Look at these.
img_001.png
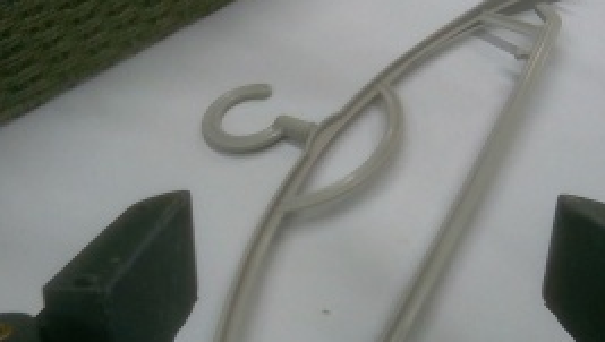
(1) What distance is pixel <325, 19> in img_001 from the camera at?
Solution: about 40.0 cm
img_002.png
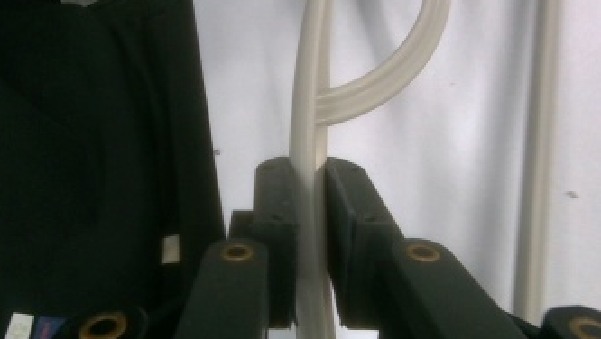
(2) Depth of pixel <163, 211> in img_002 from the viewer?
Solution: about 22.7 cm
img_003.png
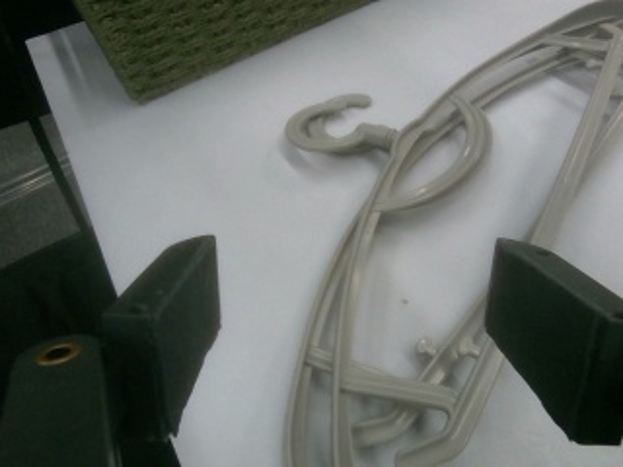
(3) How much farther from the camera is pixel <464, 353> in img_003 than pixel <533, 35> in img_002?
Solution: 2.9 cm
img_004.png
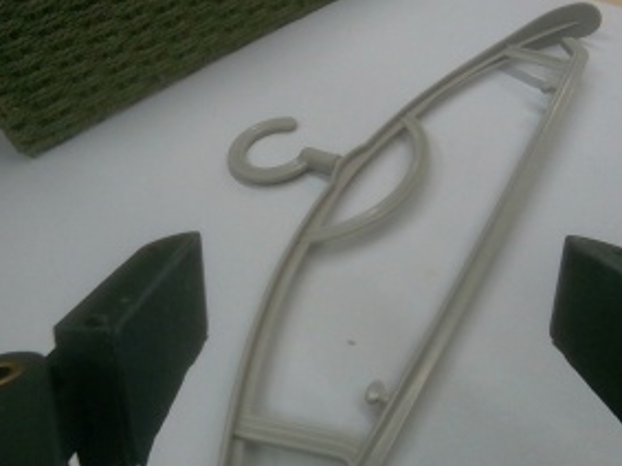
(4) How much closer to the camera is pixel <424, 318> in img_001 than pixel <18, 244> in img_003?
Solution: 85.4 cm
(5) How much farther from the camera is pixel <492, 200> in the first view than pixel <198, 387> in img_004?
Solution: 3.8 cm
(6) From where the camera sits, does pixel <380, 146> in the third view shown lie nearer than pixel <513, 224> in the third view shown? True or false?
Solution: false
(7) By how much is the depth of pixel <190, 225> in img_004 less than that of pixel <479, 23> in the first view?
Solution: 7.0 cm
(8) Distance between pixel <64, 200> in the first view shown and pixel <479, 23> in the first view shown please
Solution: about 30.8 cm
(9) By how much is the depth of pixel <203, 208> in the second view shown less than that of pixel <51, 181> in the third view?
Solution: 98.8 cm
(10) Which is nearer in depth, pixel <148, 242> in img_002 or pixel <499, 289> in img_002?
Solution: pixel <499, 289> in img_002
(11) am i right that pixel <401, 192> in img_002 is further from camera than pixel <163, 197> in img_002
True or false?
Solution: false
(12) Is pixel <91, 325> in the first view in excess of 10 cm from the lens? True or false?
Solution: false
